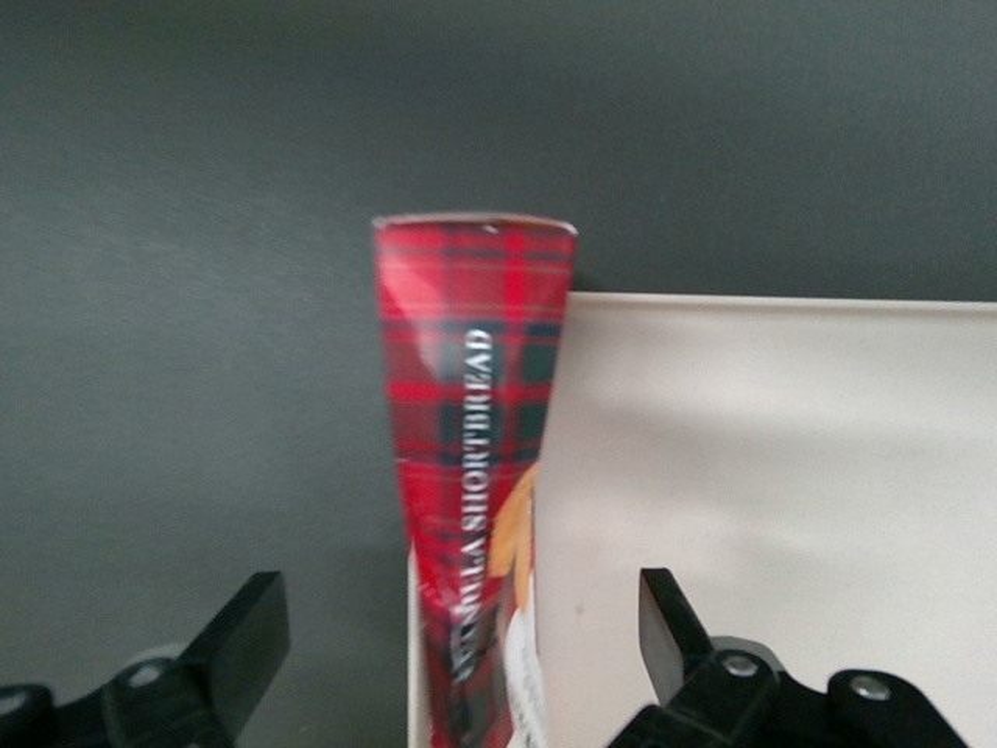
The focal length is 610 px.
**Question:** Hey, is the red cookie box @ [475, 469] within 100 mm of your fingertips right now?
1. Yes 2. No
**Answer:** 1

